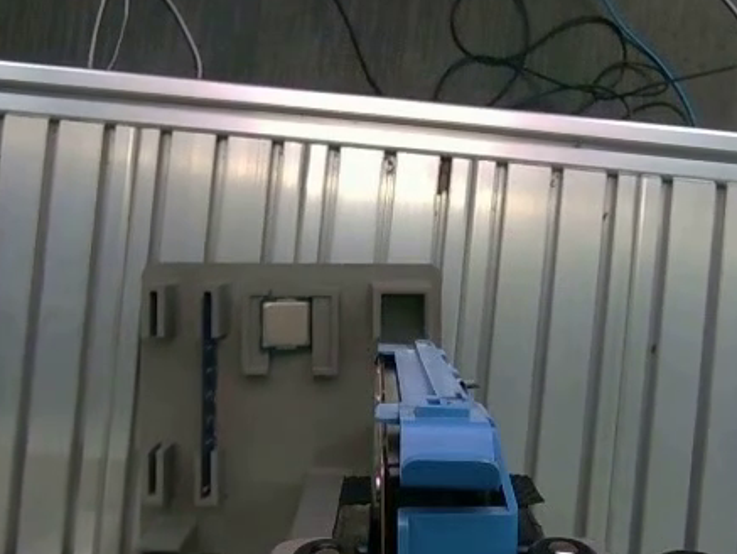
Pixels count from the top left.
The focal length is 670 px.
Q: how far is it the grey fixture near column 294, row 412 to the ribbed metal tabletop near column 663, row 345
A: 0.266 m
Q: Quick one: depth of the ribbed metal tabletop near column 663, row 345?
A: 0.474 m
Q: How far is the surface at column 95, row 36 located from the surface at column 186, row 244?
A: 1.045 m
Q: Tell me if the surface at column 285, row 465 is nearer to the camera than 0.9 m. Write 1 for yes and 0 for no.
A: 1
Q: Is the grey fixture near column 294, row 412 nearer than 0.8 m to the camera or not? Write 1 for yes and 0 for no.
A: 1
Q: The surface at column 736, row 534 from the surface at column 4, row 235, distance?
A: 0.564 m
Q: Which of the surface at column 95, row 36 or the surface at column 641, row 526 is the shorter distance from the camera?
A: The surface at column 641, row 526
